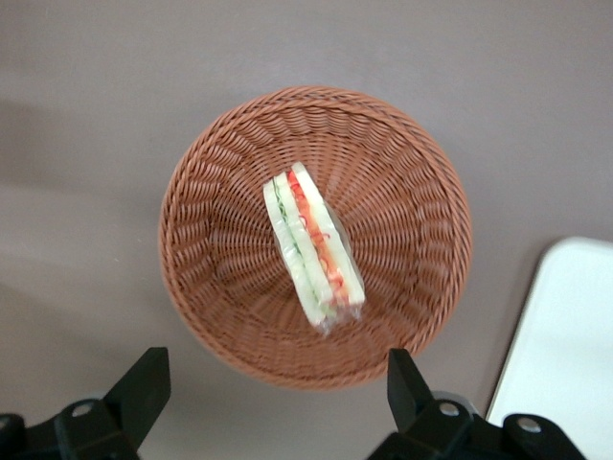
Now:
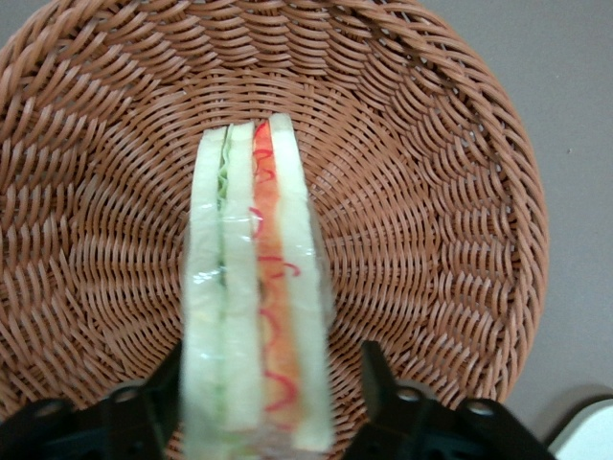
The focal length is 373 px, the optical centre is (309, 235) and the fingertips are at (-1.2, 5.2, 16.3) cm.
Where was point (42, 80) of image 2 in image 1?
[196, 172]
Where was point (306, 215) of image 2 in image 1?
[325, 209]
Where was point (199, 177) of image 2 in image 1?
[270, 210]
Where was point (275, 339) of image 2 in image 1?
[328, 266]
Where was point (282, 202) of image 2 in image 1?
[312, 208]
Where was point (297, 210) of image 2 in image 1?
[320, 208]
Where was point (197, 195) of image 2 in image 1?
[273, 219]
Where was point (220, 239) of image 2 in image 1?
[291, 234]
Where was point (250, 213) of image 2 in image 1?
[300, 218]
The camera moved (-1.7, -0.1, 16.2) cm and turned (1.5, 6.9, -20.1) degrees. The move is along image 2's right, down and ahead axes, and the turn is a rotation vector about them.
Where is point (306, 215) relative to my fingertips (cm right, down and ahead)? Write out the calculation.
Same point in image 1: (325, 209)
Lens distortion: small, but the parallax is too slight for a reliable depth
Depth by eye ≈ 15.0 cm
Right of the camera = (x − centre x) × depth ÷ focal length = (306 − 309) × 15.0 ÷ 373 = -0.1 cm
Down from the camera = (y − centre y) × depth ÷ focal length = (215 − 235) × 15.0 ÷ 373 = -0.8 cm
From the fingertips = (right, down, depth) − fingertips = (-0.1, -0.8, 15.0) − (-1.2, 5.2, 16.3) = (1.1, -6.0, -1.3) cm
Between the fingers? no
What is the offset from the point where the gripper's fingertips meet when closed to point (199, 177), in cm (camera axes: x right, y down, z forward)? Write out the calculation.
Same point in image 1: (270, 210)
Lens distortion: small
Corrected for the turn = (270, 210) rotated by (-1.5, -6.9, 20.1) degrees = (234, 199)
Parallax in x = 234 − 199 = 35 px
Pixels from centre = 234 − 309 = -75 px
Depth = (focal length × move right − pixels from centre × move ahead) ÷ parallax = (373 × (-1.7) − (-75) × 16.2) ÷ 35 = (-634.1 − (-1215)) ÷ 35 = 580.9 ÷ 35 = 16.6 cm
Right of the camera = (x − centre x) × depth ÷ focal length = (199 − 309) × 16.6 ÷ 373 = -4.9 cm
Down from the camera = (y − centre y) × depth ÷ focal length = (177 − 235) × 16.6 ÷ 373 = -2.6 cm
From the fingertips = (right, down, depth) − fingertips = (-4.9, -2.6, 16.6) − (-1.2, 5.2, 16.3) = (-3.7, -7.8, 0.3) cm
Between the fingers? no
